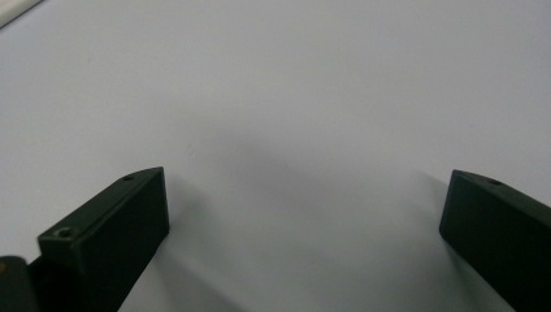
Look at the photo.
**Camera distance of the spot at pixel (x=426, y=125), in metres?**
0.118 m

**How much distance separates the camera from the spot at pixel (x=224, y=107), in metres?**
0.122 m

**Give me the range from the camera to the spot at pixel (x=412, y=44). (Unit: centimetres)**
13.9 cm

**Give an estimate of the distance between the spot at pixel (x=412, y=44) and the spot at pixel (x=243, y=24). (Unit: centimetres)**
8.6 cm

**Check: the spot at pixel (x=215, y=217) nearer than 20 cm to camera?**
Yes

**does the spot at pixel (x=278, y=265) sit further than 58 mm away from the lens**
Yes

